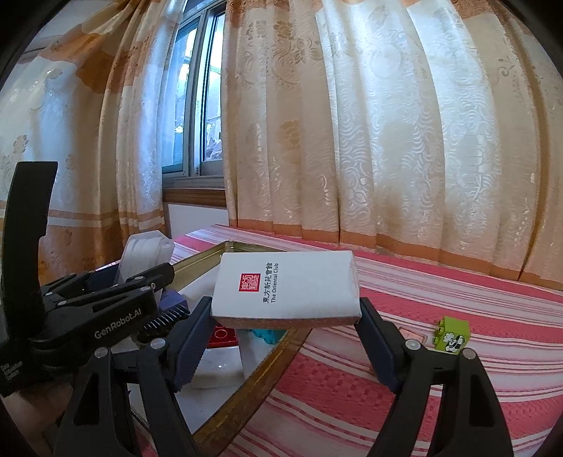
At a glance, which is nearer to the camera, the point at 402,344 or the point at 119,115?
the point at 402,344

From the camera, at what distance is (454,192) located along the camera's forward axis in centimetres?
34.4

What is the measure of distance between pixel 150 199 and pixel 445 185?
1.000 m

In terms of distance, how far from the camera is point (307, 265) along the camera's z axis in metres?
0.115

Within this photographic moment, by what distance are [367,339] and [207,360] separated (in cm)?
14.1

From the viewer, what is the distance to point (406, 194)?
1.297ft

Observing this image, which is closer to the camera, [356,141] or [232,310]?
[232,310]

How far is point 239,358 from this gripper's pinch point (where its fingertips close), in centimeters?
8.6

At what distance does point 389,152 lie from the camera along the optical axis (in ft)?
1.314

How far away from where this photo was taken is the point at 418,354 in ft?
0.203

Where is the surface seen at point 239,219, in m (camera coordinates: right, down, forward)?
(-0.133, -0.069, 0.635)

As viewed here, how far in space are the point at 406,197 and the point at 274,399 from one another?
16.90 inches

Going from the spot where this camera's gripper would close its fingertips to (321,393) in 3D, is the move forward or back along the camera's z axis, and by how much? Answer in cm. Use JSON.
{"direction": "forward", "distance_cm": 2.9}

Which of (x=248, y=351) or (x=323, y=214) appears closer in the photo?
(x=248, y=351)

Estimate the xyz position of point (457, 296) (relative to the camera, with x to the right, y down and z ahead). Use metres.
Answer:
(0.304, 0.095, 0.281)

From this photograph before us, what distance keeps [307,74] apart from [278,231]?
0.409 metres

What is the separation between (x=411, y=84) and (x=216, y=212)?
2.305ft

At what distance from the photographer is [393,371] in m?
0.061

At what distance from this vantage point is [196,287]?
30.5 centimetres

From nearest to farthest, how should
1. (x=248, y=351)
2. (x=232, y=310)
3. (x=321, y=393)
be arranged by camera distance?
(x=232, y=310) < (x=321, y=393) < (x=248, y=351)

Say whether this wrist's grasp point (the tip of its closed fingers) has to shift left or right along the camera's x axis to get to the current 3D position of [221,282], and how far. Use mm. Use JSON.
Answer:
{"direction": "left", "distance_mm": 35}

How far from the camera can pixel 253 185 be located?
559mm

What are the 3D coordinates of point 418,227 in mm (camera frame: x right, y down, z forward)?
(287, -32, 399)

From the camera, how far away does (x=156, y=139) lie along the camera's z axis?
72.4 centimetres

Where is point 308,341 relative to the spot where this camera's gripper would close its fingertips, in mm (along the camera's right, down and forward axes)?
(26, 74, 95)

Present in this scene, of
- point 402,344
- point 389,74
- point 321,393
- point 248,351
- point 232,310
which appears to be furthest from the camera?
point 389,74

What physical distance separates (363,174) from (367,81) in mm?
240
